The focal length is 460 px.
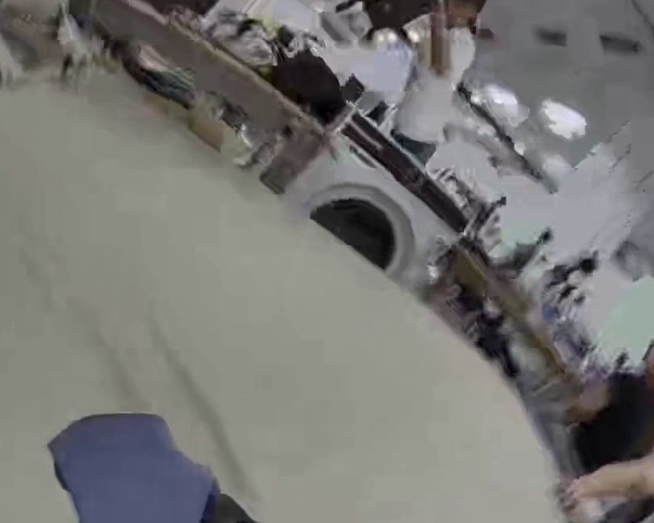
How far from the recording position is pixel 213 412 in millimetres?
342

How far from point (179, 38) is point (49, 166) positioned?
937 millimetres

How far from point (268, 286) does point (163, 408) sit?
1.056 ft

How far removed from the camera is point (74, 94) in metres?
0.656

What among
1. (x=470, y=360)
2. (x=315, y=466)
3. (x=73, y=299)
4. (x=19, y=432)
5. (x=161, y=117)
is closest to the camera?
(x=19, y=432)

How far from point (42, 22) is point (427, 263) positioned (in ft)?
4.605

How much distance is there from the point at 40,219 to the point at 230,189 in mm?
507

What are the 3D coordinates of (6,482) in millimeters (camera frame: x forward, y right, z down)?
(176, -160, 118)

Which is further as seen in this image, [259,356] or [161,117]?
[161,117]

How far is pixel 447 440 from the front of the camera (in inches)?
26.91

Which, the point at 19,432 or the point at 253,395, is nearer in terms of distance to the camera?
the point at 19,432

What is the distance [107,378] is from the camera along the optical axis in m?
0.284

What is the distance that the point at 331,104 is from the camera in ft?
4.788

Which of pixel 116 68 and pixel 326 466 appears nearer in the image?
pixel 326 466

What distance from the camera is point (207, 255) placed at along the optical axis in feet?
1.801

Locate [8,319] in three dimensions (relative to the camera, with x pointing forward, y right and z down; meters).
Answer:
(0.250, -0.210, 0.037)

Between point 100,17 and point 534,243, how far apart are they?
5453 millimetres

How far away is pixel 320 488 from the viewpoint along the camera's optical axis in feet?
1.221

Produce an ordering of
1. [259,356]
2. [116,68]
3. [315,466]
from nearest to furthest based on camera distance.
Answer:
[315,466]
[259,356]
[116,68]

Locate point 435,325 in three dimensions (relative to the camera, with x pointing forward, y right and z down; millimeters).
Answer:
(1233, 299, 165)

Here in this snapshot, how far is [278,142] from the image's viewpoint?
1.608 metres

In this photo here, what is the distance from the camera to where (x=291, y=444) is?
1.269 feet

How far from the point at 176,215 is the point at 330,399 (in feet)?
0.988
